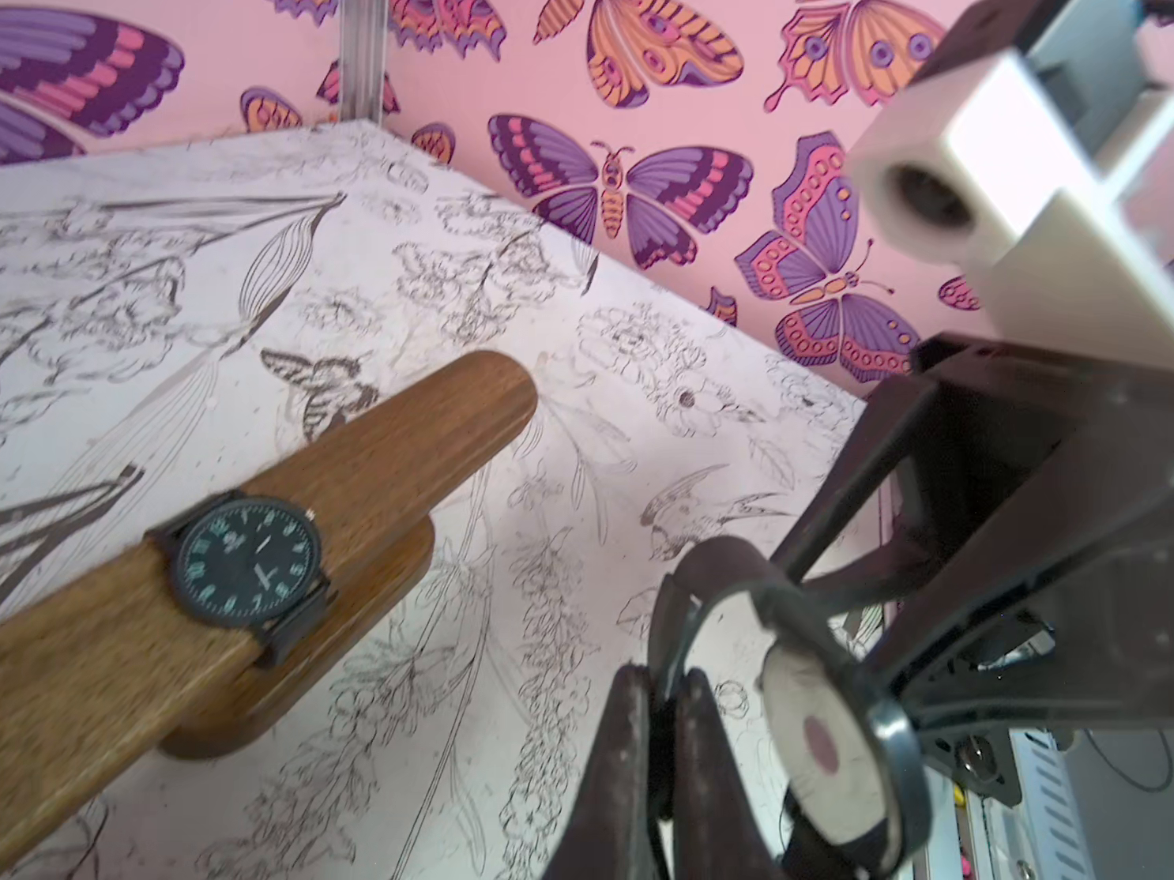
With pixel columns counted from the left edge, is the watch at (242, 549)'s column minus the centre column negative or positive? negative
Which way, left or right, should you tell someone standing behind the camera and facing the same way to turn so the watch is straight ahead? left
If I push the brown wooden stand at (242, 710) from its right side, will it move away from the centre or toward the centre of the photo? away from the centre
